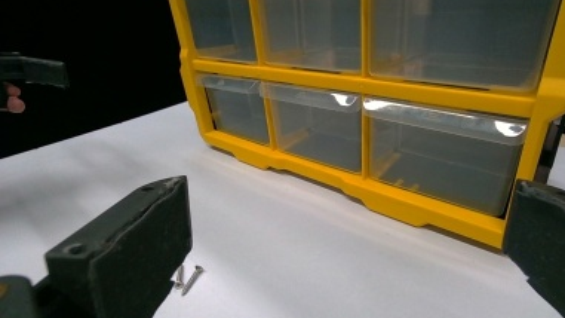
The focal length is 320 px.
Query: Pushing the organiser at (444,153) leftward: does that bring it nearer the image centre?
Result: yes
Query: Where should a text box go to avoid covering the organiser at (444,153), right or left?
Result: left
